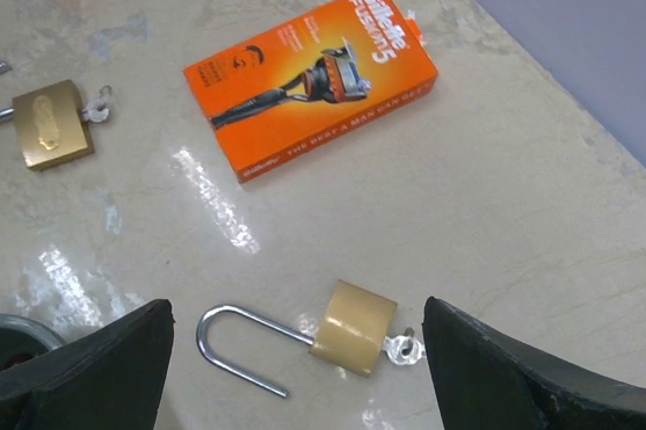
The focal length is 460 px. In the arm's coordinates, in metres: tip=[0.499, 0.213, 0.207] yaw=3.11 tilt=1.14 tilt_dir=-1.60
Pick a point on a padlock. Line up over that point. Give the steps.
Padlock: pixel (51, 118)
Spot straight below the gripper: (301, 345)
Gap right in the image: about -0.199 m
Gap up in the image: about 0.175 m
Image right, in the arm's axes = (cos(yaw), sin(yaw)) = (cos(3.11), sin(3.11)) = (-1.000, 0.032)
Image up, in the arm's axes = (-sin(yaw), cos(yaw)) = (-0.032, -1.000)
Move = gap right * image right + gap up * image up = -0.199 * (-1.000, 0.032) + 0.175 * (-0.032, -1.000) = (0.193, -0.181) m
Goal = tip + move = (0.499, 0.213) + (0.193, -0.181) = (0.692, 0.032) m
Distance to move = sqrt(0.193^2 + (-0.181)^2) = 0.265 m
Lined up to begin with (within 0.02 m)? 0.265 >= 0.02, so no
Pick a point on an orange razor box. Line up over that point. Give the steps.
Orange razor box: pixel (327, 72)
Spot straight below the gripper: (301, 345)
Gap right in the image: about 0.020 m
Gap up in the image: about 0.206 m
Image right, in the arm's axes = (cos(yaw), sin(yaw)) = (cos(3.11), sin(3.11)) = (-1.000, 0.032)
Image up, in the arm's axes = (-sin(yaw), cos(yaw)) = (-0.032, -1.000)
Move = gap right * image right + gap up * image up = 0.020 * (-1.000, 0.032) + 0.206 * (-0.032, -1.000) = (-0.027, -0.205) m
Goal = tip + move = (0.499, 0.213) + (-0.027, -0.205) = (0.472, 0.008) m
Distance to move = sqrt((-0.027)^2 + (-0.205)^2) = 0.207 m
Lined up to begin with (within 0.02 m)? 0.207 >= 0.02, so no
